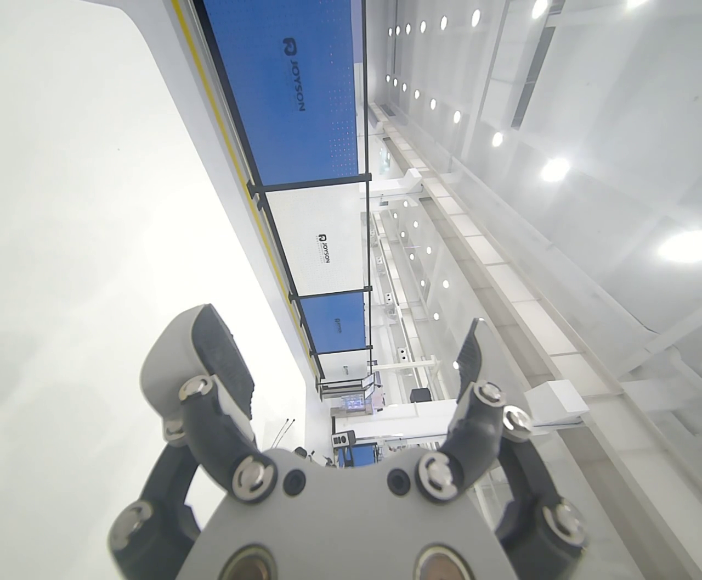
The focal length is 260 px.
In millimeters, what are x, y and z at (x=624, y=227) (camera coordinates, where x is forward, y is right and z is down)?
(2707, 3105, -895)

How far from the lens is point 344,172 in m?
2.07

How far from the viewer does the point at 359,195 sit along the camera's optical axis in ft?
7.20

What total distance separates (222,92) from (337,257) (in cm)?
152.3

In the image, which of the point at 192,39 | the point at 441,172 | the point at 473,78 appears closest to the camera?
the point at 192,39

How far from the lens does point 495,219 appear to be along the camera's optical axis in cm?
459.0

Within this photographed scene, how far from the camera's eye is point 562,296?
3.58 m

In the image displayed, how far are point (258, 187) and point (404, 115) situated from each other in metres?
7.28

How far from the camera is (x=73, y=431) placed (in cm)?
17.7

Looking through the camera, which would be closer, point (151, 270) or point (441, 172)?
point (151, 270)

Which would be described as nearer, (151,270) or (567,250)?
(151,270)

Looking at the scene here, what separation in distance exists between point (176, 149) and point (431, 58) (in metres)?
7.78

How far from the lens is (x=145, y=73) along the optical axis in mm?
282

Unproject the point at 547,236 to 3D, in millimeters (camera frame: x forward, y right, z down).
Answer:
(3666, 2975, -1055)

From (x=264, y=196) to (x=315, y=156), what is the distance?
0.55 metres

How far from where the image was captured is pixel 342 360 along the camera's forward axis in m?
3.83

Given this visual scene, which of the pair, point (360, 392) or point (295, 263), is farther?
point (360, 392)

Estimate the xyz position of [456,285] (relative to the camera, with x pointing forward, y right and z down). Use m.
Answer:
(5.614, 2.459, -0.474)

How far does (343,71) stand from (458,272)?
15.260 feet

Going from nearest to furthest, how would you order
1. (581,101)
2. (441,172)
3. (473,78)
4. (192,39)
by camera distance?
(192,39)
(581,101)
(473,78)
(441,172)

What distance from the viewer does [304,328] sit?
336.8cm

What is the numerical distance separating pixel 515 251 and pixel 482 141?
2.16 m

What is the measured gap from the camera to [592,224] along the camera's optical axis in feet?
9.96
